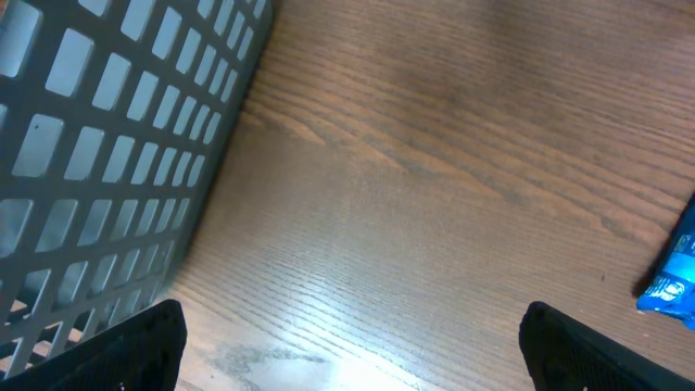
- Give the horizontal offset in the image from the fingertips to the blue packet. Measure in mm. Roughly is fine. Tell me briefly.
- Probably 242 mm right.
- Robot, how far forward along the gripper's pointing direction is the blue packet from your fingertips? Measure in mm. Roughly is fine. Tell me briefly.
- Still 134 mm.
